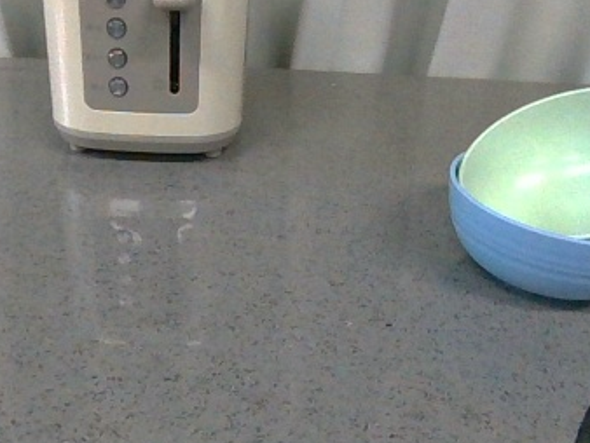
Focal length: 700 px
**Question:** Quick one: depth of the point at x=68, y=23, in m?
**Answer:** 0.481

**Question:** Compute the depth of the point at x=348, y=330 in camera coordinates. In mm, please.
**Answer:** 371

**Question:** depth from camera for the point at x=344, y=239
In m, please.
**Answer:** 0.463

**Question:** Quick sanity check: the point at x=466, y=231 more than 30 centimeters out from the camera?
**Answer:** Yes

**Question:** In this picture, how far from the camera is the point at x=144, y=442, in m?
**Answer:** 0.282

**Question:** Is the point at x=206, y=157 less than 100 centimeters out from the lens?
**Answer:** Yes

